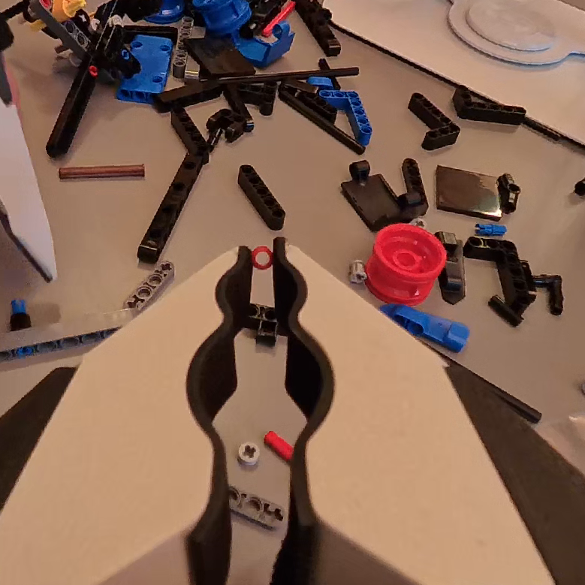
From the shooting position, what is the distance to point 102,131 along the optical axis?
0.308 metres

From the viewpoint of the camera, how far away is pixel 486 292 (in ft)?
0.912

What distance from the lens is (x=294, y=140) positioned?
32.7 centimetres

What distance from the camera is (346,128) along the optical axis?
343mm

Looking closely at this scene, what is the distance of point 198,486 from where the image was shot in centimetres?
7.4

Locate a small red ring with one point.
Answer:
[263,259]

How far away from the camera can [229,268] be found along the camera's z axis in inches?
4.78

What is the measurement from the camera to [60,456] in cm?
7.7

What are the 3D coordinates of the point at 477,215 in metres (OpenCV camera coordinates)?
(0.092, -0.039, 0.310)

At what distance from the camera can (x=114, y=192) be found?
282 mm

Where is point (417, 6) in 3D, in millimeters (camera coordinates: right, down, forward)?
(87, -203, 440)
